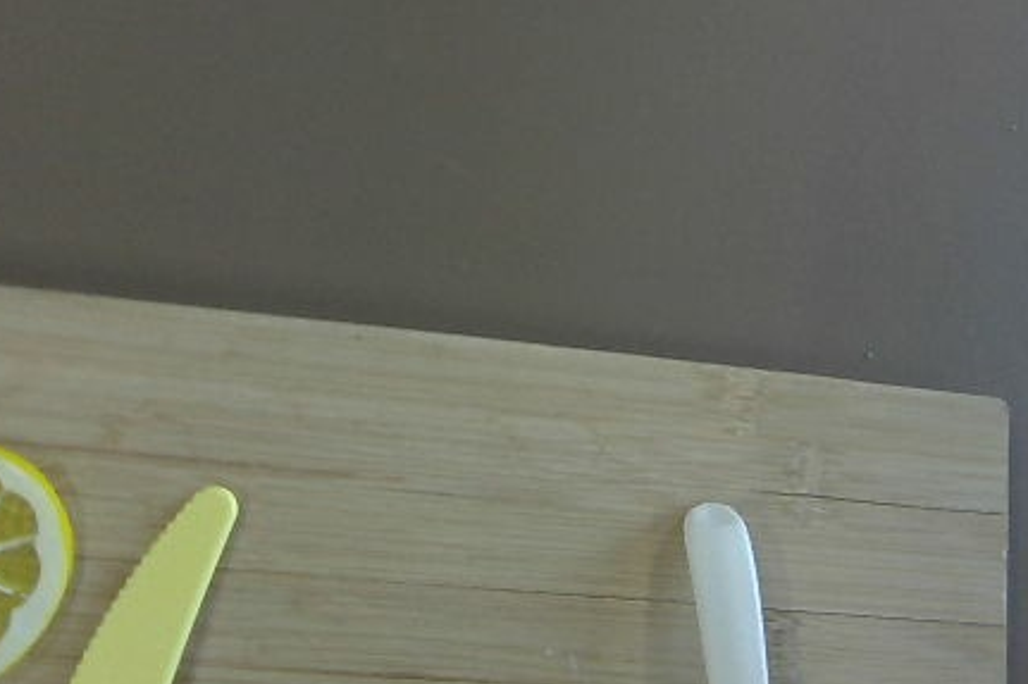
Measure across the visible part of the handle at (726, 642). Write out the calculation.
Physical span ≈ 1.5 cm
Edges: (702, 646), (761, 637)
Span in pixels = sqrt((761 - 702)^2 + (646 - 637)^2) = 60 px
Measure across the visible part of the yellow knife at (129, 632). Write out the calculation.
Physical span ≈ 2.0 cm
Edges: (101, 622), (182, 651)
Span in pixels = sqrt((182 - 101)^2 + (651 - 622)^2) = 86 px
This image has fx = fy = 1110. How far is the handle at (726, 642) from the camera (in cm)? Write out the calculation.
Depth = focal length * physical span / span in pixels = 1110 * 1.5 / 60 = 27.8 cm
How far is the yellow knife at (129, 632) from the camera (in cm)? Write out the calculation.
Depth = focal length * physical span / span in pixels = 1110 * 2.0 / 86 = 25.8 cm
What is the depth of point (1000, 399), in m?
0.348
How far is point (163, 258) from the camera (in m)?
0.296
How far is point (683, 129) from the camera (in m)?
0.342
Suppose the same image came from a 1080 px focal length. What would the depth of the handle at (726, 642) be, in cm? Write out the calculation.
Depth = focal length * physical span / span in pixels = 1080 * 1.5 / 60 = 27.0 cm
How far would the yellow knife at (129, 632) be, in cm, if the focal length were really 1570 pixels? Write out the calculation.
Depth = focal length * physical span / span in pixels = 1570 * 2.0 / 86 = 36.5 cm
